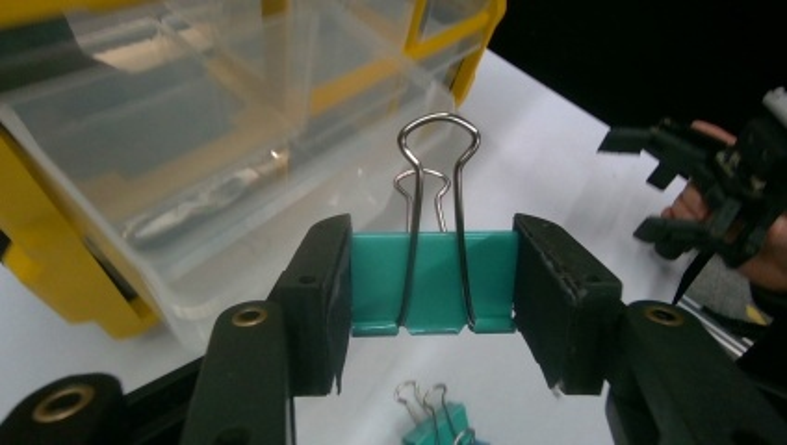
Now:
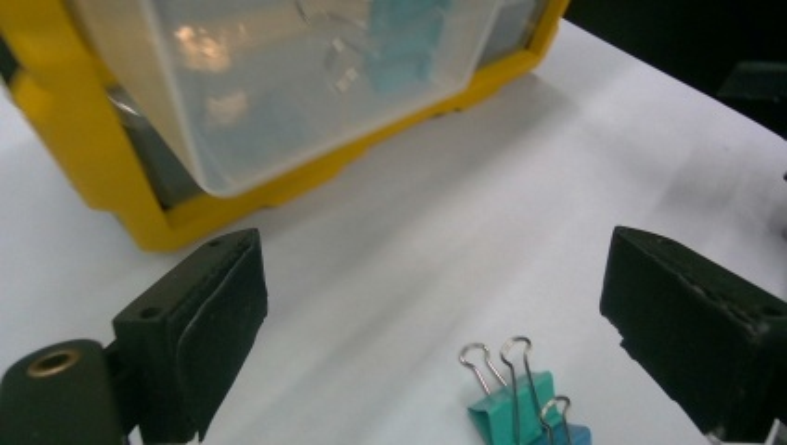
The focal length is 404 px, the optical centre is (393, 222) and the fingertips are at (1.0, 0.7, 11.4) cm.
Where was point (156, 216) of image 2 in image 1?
[126, 310]
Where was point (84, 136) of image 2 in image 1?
[67, 281]
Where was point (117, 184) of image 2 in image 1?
[95, 301]
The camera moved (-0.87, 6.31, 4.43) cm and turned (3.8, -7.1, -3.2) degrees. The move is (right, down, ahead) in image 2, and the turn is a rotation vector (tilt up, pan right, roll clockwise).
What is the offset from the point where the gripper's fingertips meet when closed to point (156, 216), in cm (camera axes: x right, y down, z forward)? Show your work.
Same point in image 1: (126, 310)
Lens distortion: small
Corrected for the turn = (126, 310) rotated by (-3.8, 7.1, 3.2) degrees = (185, 318)
Parallax in y = 318 - 216 = 102 px
Pixels from centre = 318 - 222 = 96 px
Depth = (focal length * move down - pixels from centre * move ahead) / parallax = (404 * 6.31 - 96 * 4.43) / 102 = (2549.24 - 425.28) / 102 = 2123.96 / 102 = 20.8 cm
Right of the camera = (x - centre x) * depth / focal length = (156 - 393) * 20.8 / 404 = -12.2 cm
Down from the camera = (y - centre y) * depth / focal length = (216 - 222) * 20.8 / 404 = -0.3 cm
Offset = (right, down, depth) - fingertips = (-12.2, -0.3, 20.8) - (1.0, 0.7, 11.4) = (-13.2, -1.0, 9.4) cm
Between the fingers? no
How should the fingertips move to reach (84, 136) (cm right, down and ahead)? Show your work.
Same point in image 1: (67, 281)
Lens distortion: small
Corrected for the turn = (67, 281) rotated by (-3.8, 7.1, 3.2) degrees = (137, 287)
Parallax in y = 287 - 136 = 151 px
Pixels from centre = 287 - 222 = 65 px
Depth = (focal length * move down - pixels from centre * move ahead) / parallax = (404 * 6.31 - 65 * 4.43) / 151 = (2549.24 - 287.95) / 151 = 2261.29 / 151 = 15.0 cm
Right of the camera ≈ -11.6 cm
Down from the camera ≈ -3.3 cm
Offset = (right, down, depth) - fingertips = (-11.6, -3.3, 15.0) - (1.0, 0.7, 11.4) = (-12.6, -4.0, 3.6) cm
Between the fingers? no
